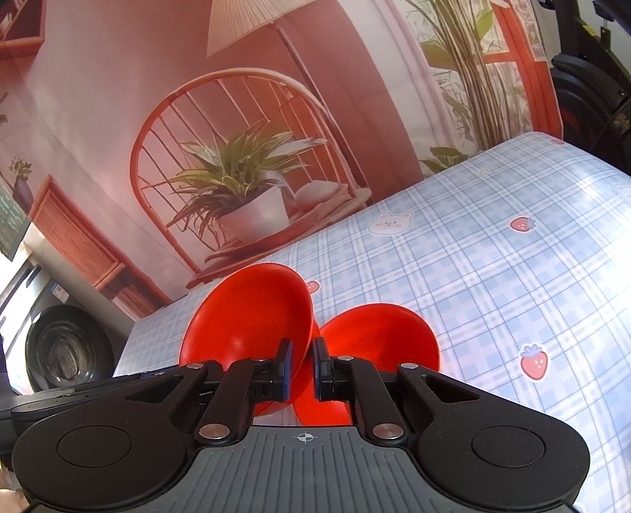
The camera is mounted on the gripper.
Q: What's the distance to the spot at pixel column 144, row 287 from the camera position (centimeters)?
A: 67.0
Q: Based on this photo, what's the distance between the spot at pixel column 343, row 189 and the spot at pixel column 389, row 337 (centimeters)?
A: 37.3
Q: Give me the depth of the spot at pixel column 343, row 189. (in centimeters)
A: 54.4
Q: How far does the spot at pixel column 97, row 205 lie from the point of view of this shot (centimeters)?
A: 51.7
